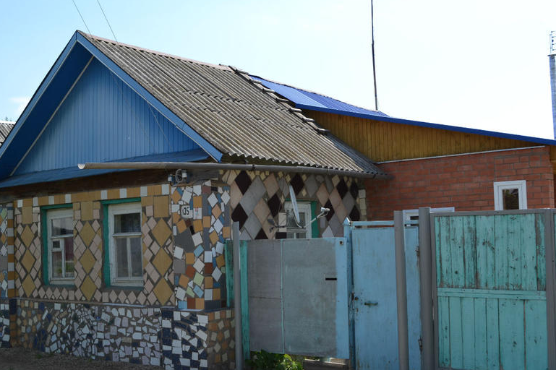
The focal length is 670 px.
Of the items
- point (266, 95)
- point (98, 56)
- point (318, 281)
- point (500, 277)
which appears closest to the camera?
point (500, 277)

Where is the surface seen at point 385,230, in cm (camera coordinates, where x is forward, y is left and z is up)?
(779, -125, -53)

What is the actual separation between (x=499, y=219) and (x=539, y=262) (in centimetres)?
60

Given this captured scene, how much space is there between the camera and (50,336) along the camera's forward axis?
1120 centimetres

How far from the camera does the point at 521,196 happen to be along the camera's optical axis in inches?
416

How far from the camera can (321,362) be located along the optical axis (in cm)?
842

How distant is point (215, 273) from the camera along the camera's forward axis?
29.6 ft

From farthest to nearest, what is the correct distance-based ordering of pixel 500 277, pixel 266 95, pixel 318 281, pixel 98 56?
pixel 266 95 → pixel 98 56 → pixel 318 281 → pixel 500 277

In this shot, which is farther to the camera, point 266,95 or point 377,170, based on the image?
point 266,95

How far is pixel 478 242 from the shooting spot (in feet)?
23.6

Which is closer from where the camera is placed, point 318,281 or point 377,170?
point 318,281

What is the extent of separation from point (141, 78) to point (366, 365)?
5.33 metres

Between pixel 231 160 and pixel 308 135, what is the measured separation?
322 cm

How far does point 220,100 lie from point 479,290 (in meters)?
6.05

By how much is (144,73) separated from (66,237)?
123 inches

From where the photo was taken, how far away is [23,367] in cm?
1019

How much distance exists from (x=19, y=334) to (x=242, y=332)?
5.15 metres

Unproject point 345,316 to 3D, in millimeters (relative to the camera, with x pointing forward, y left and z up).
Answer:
(8067, -823, -1588)

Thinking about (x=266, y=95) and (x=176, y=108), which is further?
(x=266, y=95)

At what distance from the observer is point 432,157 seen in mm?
11449

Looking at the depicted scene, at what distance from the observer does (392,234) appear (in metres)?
7.74

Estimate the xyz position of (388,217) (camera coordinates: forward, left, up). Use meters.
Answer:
(11.67, -1.93, -0.56)

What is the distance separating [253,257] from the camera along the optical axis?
8978 mm
